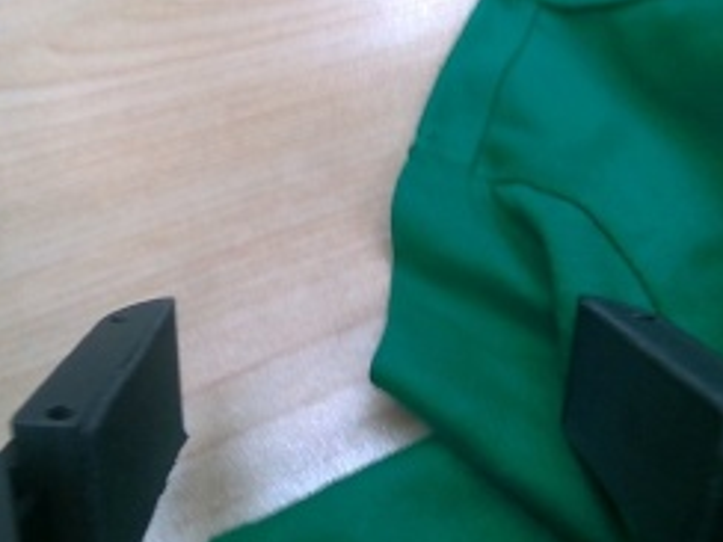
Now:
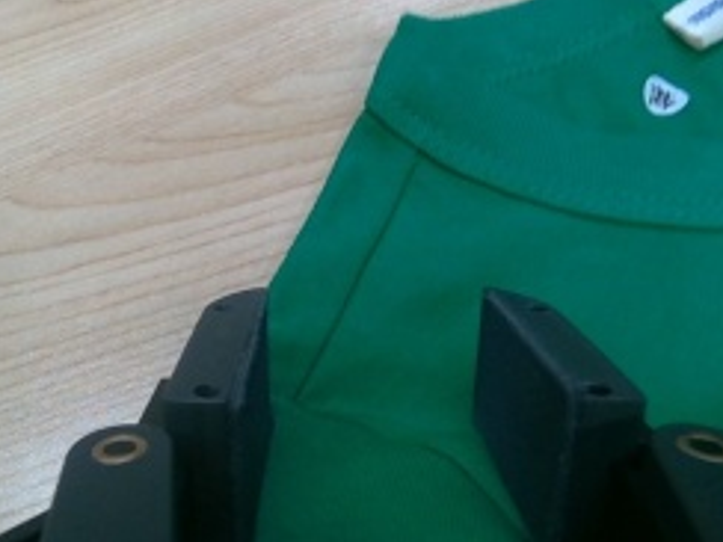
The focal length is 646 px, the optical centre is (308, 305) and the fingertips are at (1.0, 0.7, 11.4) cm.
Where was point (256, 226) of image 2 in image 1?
[258, 63]
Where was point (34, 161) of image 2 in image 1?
[69, 19]
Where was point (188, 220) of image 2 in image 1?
[202, 59]
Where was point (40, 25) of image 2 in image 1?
out of view
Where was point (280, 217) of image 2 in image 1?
[278, 57]
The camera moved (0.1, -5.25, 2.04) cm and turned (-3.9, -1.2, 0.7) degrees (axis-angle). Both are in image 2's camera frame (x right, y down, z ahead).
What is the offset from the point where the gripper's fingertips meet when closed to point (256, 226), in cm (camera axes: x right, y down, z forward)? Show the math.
Same point in image 1: (258, 63)
Lens distortion: small
Corrected for the turn = (258, 63) rotated by (3.9, 1.2, -0.7) degrees = (267, 12)
Shift in y = 12 − 226 = -214 px
Pixels from centre = 12 − 305 = -293 px
Depth = (focal length × move down − pixels from centre × move ahead) ÷ shift = (646 × (-5.25) − (-293) × 2.04) ÷ (-214) = (-3391.5 − (-597.72)) ÷ (-214) = -2793.78 ÷ (-214) = 13.1 cm
Right of the camera = (x − centre x) × depth ÷ focal length = (256 − 308) × 13.1 ÷ 646 = -1.1 cm
Down from the camera = (y − centre y) × depth ÷ focal length = (226 − 305) × 13.1 ÷ 646 = -1.6 cm
From the fingertips = (right, down, depth) − fingertips = (-1.1, -1.6, 13.1) − (1.0, 0.7, 11.4) = (-2.1, -2.3, 1.7) cm
Between the fingers? no
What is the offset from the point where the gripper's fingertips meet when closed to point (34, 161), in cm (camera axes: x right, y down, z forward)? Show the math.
Same point in image 1: (69, 19)
Lens distortion: small
Corrected for the turn = (69, 19) rotated by (3.9, 1.2, -0.7) degrees = (73, -30)
Shift in y = -30 − 161 = -191 px
Pixels from centre = -30 − 305 = -335 px
Depth = (focal length × move down − pixels from centre × move ahead) ÷ shift = (646 × (-5.25) − (-335) × 2.04) ÷ (-191) = (-3391.5 − (-683.4)) ÷ (-191) = -2708.1 ÷ (-191) = 14.2 cm
Right of the camera = (x − centre x) × depth ÷ focal length = (34 − 308) × 14.2 ÷ 646 = -6.0 cm
Down from the camera = (y − centre y) × depth ÷ focal length = (161 − 305) × 14.2 ÷ 646 = -3.2 cm
From the fingertips = (right, down, depth) − fingertips = (-6.0, -3.2, 14.2) − (1.0, 0.7, 11.4) = (-7.0, -3.9, 2.8) cm
Between the fingers? no
